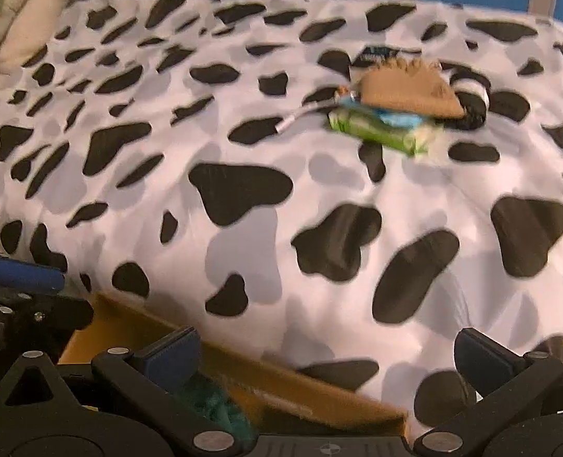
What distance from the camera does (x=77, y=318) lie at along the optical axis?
0.199 metres

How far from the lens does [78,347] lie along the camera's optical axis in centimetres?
28.5

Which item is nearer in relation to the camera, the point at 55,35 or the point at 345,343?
the point at 345,343

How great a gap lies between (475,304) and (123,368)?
242 millimetres

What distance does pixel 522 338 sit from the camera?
227 mm

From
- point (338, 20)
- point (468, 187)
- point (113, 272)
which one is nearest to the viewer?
point (468, 187)

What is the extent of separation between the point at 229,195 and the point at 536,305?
27.6 cm

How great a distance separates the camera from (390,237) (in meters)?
0.296

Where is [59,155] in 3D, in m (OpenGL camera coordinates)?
(-0.293, 0.096, -0.446)

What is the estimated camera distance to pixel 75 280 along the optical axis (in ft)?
1.334

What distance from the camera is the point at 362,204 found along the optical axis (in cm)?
32.2

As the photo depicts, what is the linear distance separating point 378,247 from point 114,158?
320 mm

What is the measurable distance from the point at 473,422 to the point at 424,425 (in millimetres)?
231

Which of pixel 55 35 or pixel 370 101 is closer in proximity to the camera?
pixel 370 101

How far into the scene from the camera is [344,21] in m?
0.560

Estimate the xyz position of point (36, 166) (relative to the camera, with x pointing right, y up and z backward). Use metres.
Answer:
(-0.341, 0.086, -0.458)

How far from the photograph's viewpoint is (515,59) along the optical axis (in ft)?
1.338

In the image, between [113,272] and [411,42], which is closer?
[113,272]

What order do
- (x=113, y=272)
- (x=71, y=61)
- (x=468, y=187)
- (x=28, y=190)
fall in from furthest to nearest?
(x=71, y=61), (x=28, y=190), (x=113, y=272), (x=468, y=187)

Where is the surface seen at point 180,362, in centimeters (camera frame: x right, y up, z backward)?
(-3.2, -4.1, -11.3)

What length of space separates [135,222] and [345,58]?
0.346 m

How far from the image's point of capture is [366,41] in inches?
20.51

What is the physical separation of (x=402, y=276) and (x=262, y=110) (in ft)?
0.862
